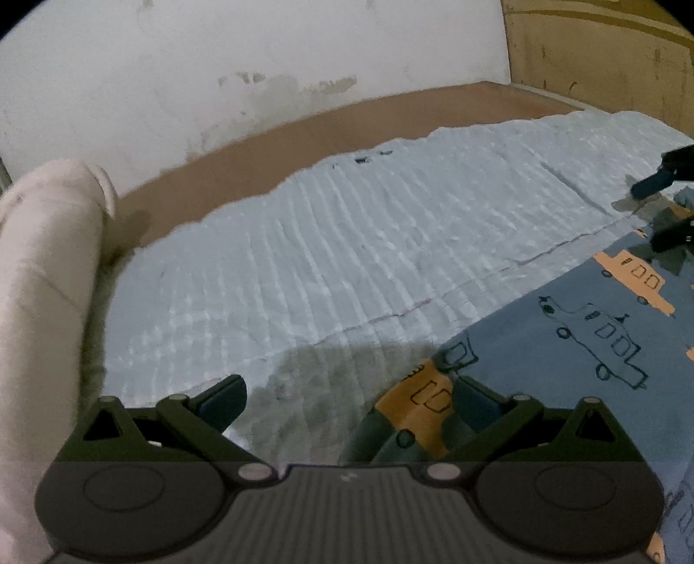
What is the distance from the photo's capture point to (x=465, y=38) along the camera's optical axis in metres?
0.95

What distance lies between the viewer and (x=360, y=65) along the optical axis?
97.7 cm

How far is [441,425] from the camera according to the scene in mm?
150

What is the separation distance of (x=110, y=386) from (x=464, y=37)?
1.55m

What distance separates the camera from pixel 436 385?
169 millimetres

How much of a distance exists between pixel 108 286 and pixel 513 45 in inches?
64.47

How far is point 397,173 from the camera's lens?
0.38m

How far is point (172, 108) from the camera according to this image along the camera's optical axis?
0.88m

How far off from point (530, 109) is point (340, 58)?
0.70m

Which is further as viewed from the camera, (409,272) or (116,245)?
(116,245)

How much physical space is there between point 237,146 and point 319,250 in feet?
2.83

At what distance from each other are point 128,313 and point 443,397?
34.3cm

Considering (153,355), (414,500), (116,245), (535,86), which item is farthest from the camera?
(535,86)

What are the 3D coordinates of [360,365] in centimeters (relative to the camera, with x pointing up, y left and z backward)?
(-4.1, -0.4, -20.7)

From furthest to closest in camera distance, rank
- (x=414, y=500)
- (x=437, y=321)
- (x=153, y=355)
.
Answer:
(x=153, y=355)
(x=437, y=321)
(x=414, y=500)

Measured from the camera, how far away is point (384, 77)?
1029 millimetres

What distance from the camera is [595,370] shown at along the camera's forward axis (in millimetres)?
143

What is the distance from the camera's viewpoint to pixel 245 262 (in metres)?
0.32

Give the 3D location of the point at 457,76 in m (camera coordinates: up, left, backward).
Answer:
(0.956, -0.438, -1.072)

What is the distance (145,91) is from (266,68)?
1.495ft

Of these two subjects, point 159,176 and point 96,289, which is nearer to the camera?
point 96,289

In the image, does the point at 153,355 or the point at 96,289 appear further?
the point at 96,289

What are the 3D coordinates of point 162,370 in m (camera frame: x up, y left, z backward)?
(-0.058, 0.164, -0.238)
